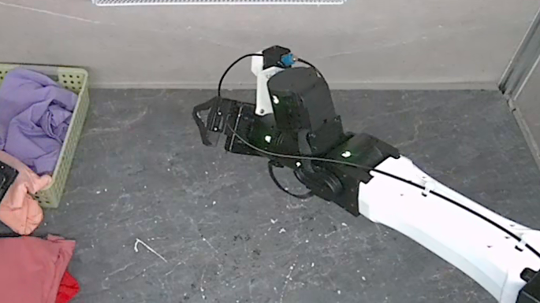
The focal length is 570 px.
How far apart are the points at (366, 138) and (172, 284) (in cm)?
46.0
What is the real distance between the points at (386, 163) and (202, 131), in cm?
25.3
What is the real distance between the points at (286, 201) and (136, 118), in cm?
35.5
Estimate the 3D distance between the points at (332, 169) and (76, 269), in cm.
53.6
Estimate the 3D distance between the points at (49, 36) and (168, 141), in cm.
32.1
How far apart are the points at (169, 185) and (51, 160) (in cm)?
21.9
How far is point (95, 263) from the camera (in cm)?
97.3
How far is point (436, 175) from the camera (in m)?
1.096
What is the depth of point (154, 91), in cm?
122.3
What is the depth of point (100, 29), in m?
1.145
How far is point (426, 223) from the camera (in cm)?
55.2
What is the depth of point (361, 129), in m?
1.161
